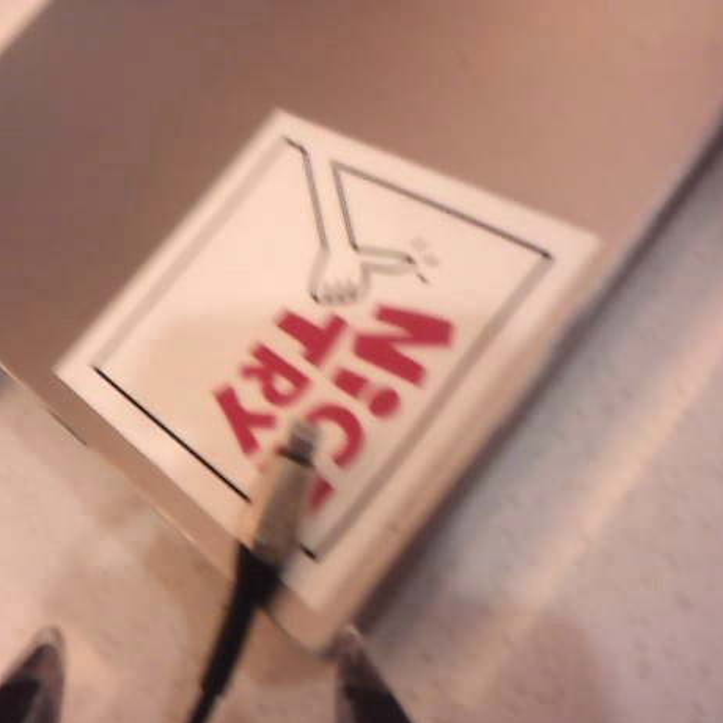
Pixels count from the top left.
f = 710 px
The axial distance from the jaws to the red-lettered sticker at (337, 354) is 7.0 cm.
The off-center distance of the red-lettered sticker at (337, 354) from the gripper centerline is 2.4 cm to the right.
